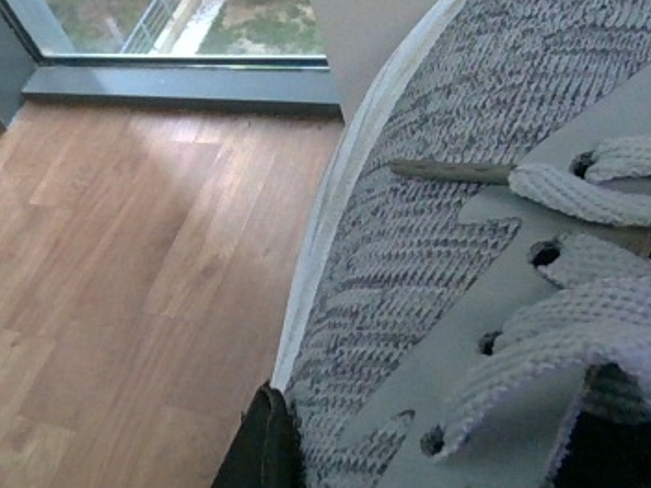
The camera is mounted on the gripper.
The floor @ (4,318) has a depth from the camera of 105 centimeters.
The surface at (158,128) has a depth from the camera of 123 centimeters.
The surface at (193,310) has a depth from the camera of 98 centimeters.
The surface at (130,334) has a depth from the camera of 97 centimeters.
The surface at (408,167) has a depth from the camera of 10 centimeters.
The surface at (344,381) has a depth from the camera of 9 centimeters.
